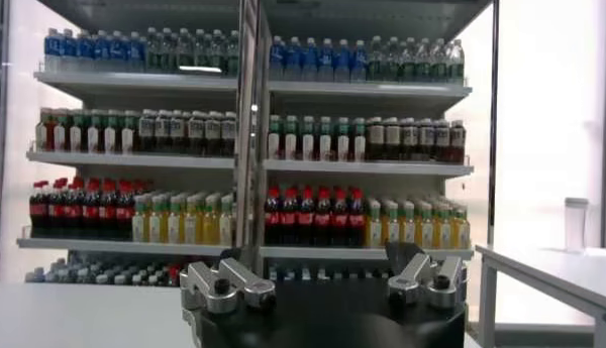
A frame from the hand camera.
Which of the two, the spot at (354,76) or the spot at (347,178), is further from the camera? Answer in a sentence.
Between the spot at (354,76) and the spot at (347,178), the greater distance from the camera belongs to the spot at (347,178).
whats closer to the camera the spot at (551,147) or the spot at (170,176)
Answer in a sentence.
Weighing the spot at (551,147) against the spot at (170,176) for camera distance, the nearer is the spot at (170,176).
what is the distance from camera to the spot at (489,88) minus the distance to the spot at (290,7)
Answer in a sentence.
Depth-wise, the spot at (489,88) exceeds the spot at (290,7) by 29 cm.
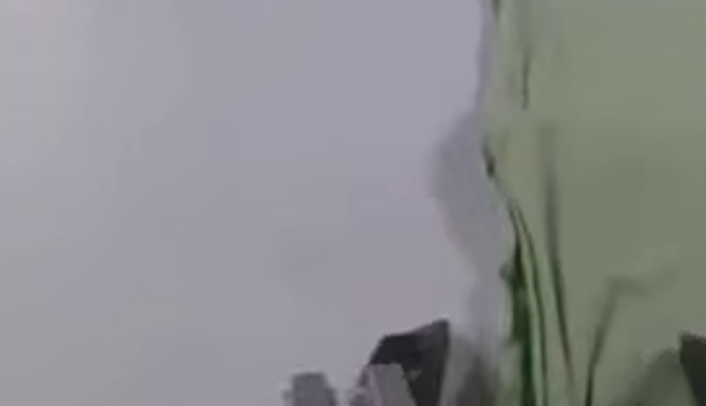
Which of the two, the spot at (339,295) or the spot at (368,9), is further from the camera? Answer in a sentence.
Between the spot at (339,295) and the spot at (368,9), the greater distance from the camera belongs to the spot at (368,9).
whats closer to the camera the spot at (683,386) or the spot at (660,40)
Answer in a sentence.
Weighing the spot at (683,386) against the spot at (660,40) for camera distance, the nearer is the spot at (683,386).
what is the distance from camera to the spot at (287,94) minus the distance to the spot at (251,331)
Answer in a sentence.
Depth-wise, the spot at (287,94) exceeds the spot at (251,331) by 9 cm.
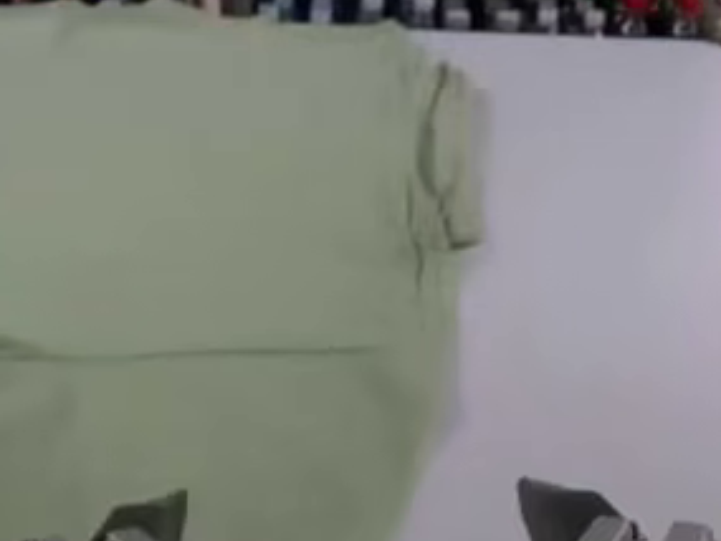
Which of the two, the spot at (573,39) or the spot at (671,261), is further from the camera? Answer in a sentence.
Between the spot at (573,39) and the spot at (671,261), the greater distance from the camera belongs to the spot at (573,39).
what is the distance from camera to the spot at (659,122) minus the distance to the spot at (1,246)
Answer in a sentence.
Depth-wise, the spot at (659,122) exceeds the spot at (1,246) by 16 cm.
